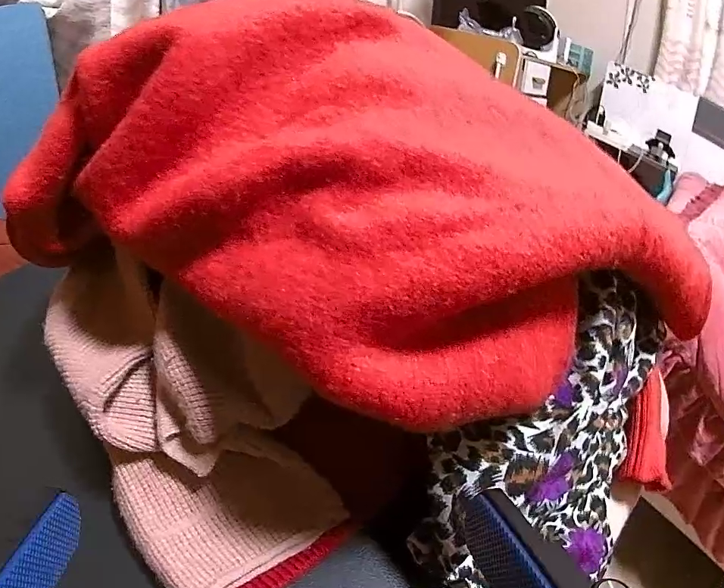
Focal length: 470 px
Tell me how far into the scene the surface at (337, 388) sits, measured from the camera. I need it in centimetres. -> 19.1 cm
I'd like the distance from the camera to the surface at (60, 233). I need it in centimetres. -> 25.9 cm
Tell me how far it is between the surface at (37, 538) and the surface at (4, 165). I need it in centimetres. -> 99.1 cm
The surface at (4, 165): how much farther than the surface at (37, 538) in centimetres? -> 66.4 cm
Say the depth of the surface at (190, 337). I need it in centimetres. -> 23.7 cm
